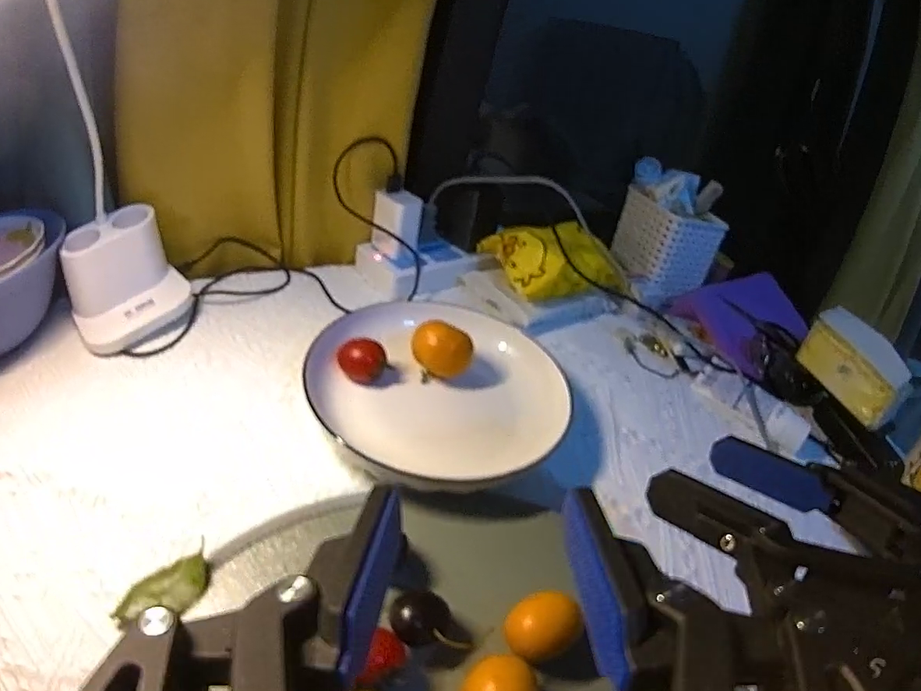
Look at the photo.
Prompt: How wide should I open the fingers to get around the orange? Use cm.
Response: 4.5 centimetres.

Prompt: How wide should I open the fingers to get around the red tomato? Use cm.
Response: 3.3 centimetres.

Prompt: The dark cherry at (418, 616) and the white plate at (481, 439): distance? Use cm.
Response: 13.8 centimetres.

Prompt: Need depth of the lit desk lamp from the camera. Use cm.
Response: 30.3 centimetres.

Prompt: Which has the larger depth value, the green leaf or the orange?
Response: The orange.

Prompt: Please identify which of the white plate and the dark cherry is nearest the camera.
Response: The dark cherry.

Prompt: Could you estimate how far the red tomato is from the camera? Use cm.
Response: 30.9 centimetres.

